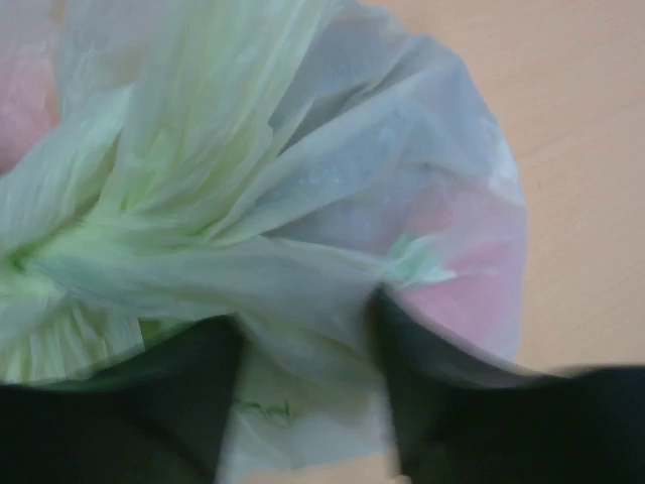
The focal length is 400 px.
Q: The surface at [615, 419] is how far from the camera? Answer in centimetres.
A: The distance from the camera to the surface at [615, 419] is 3.4 centimetres.
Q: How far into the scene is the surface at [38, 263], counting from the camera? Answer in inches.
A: From where the picture was taken, the surface at [38, 263] is about 4.3 inches away.
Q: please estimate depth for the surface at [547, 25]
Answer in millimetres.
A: Relative to the camera, the surface at [547, 25] sits at a depth of 263 millimetres.
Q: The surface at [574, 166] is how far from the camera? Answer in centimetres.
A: The distance between the lens and the surface at [574, 166] is 28.2 centimetres.
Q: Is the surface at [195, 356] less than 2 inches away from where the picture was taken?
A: no
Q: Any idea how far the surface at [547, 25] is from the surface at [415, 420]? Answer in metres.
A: The direct distance between the surface at [547, 25] and the surface at [415, 420] works out to 0.283 metres.
